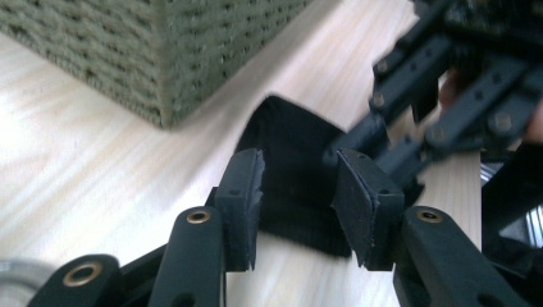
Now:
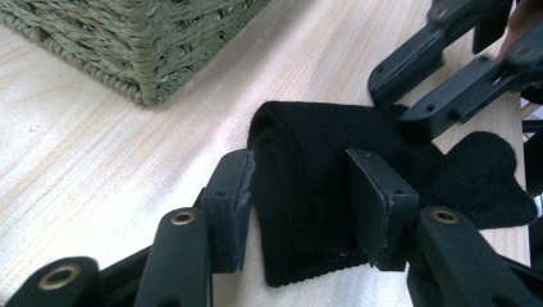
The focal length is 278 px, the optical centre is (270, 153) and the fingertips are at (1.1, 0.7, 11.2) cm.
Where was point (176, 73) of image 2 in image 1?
[187, 103]
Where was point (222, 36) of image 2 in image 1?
[224, 75]
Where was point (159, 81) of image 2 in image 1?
[175, 109]
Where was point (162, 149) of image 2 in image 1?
[175, 161]
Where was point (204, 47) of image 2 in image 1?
[210, 84]
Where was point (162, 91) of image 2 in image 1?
[176, 117]
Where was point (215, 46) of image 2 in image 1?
[219, 83]
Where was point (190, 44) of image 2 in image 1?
[199, 81]
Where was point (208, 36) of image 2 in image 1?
[213, 75]
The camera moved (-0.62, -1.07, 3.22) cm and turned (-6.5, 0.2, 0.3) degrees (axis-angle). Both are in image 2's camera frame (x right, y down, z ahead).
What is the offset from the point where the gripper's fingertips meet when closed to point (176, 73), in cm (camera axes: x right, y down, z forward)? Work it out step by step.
Same point in image 1: (187, 103)
Lens distortion: small
Without the rotation = (187, 103) rotated by (6.5, -0.2, -0.3) degrees = (183, 70)
Shift in x = 183 − 176 = 7 px, too small to triangulate
Depth ≈ 12.6 cm
Right of the camera = (x − centre x) × depth ÷ focal length = (176 − 270) × 12.6 ÷ 278 = -4.3 cm
Down from the camera = (y − centre y) × depth ÷ focal length = (73 − 153) × 12.6 ÷ 278 = -3.6 cm
From the fingertips = (right, down, depth) − fingertips = (-4.3, -3.6, 12.6) − (1.1, 0.7, 11.2) = (-5.4, -4.3, 1.4) cm
Between the fingers? no
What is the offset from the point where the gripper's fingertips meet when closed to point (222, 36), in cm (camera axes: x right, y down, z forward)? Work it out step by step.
Same point in image 1: (224, 75)
Lens distortion: small
Without the rotation = (224, 75) rotated by (6.5, -0.2, -0.3) degrees = (221, 40)
Shift in y = 40 − 36 = 4 px, too small to triangulate
Depth ≈ 15.0 cm
Right of the camera = (x − centre x) × depth ÷ focal length = (222 − 270) × 15.0 ÷ 278 = -2.6 cm
Down from the camera = (y − centre y) × depth ÷ focal length = (36 − 153) × 15.0 ÷ 278 = -6.3 cm
From the fingertips = (right, down, depth) − fingertips = (-2.6, -6.3, 15.0) − (1.1, 0.7, 11.2) = (-3.7, -7.0, 3.8) cm
Between the fingers? no
